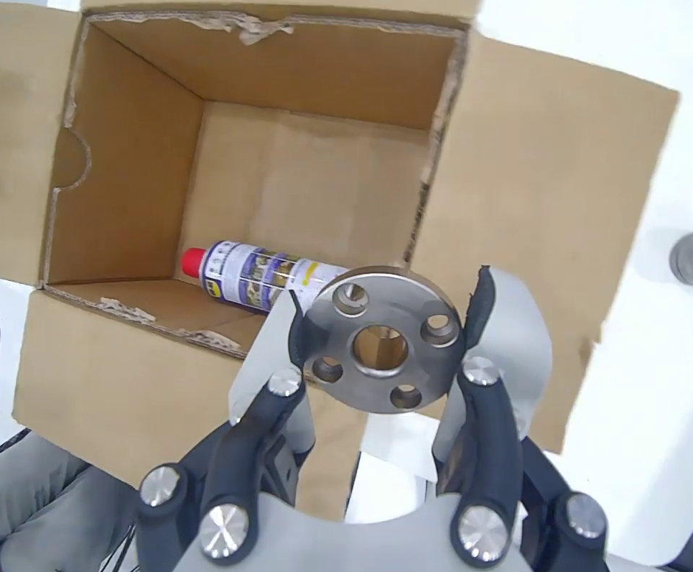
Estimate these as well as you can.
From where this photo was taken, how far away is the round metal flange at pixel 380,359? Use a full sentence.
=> Looking through the camera, the round metal flange at pixel 380,359 is about 4.4 inches away.
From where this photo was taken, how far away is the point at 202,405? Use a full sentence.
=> Looking through the camera, the point at 202,405 is about 9.6 inches away.
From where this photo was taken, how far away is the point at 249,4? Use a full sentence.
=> Looking through the camera, the point at 249,4 is about 8.8 inches away.
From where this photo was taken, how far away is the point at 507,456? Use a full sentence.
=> Looking through the camera, the point at 507,456 is about 2.5 inches away.
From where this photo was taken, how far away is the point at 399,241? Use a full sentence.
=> Looking through the camera, the point at 399,241 is about 14.1 inches away.
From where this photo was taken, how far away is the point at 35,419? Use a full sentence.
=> Looking through the camera, the point at 35,419 is about 11.2 inches away.
